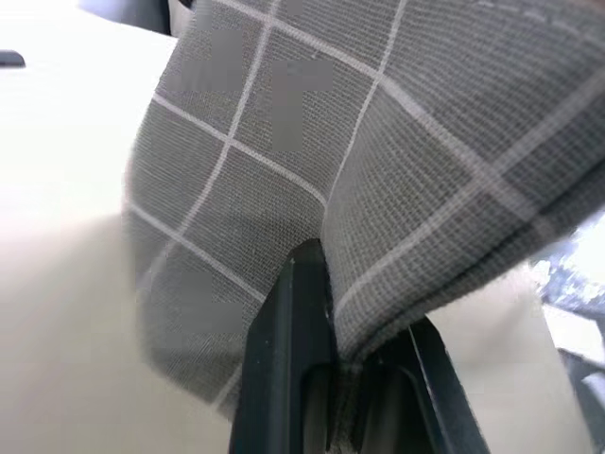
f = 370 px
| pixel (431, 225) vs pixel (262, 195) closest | Pixel (431, 225). |
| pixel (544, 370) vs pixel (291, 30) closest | Pixel (291, 30). |
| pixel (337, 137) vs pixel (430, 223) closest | Pixel (430, 223). |
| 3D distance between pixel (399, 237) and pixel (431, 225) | 5 mm. |
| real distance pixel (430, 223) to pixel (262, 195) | 53 mm. |
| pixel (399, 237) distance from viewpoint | 59 mm. |
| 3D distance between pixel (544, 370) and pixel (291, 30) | 190 mm. |
